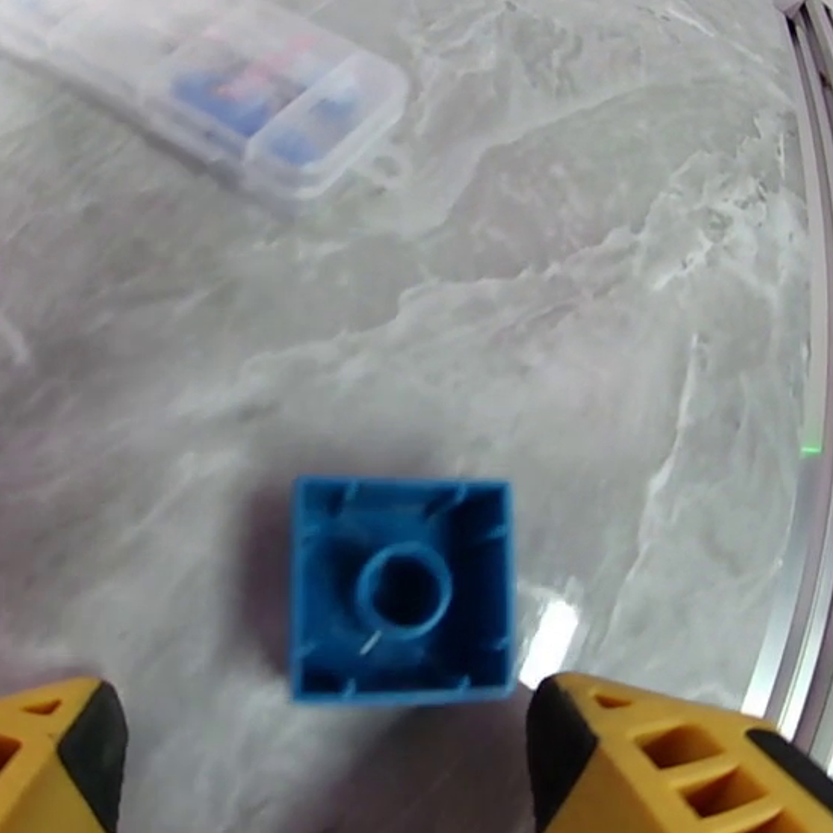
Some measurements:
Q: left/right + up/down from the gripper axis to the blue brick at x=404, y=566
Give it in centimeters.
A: right: 0.8 centimeters / up: 2.2 centimeters
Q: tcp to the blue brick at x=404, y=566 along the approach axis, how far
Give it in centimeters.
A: 1.0 centimeters
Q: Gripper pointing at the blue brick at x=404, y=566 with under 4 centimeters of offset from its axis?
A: yes
